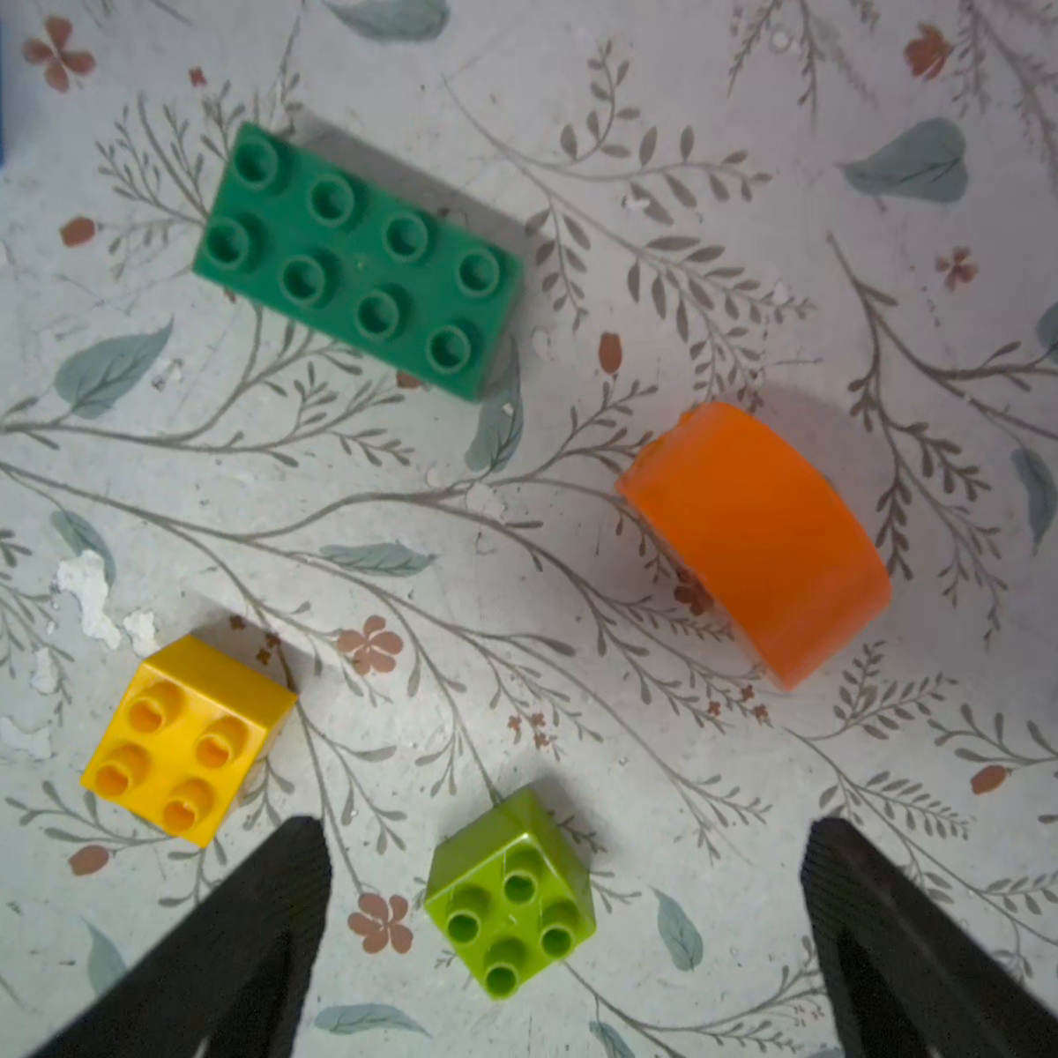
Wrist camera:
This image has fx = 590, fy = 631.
- I need the width of the orange half-round @ (755, 540). [centimeters]
- 3.2 cm.
- Which is the more faraway one, the lime square @ (510, 889) or the orange half-round @ (755, 540)?
- The lime square.
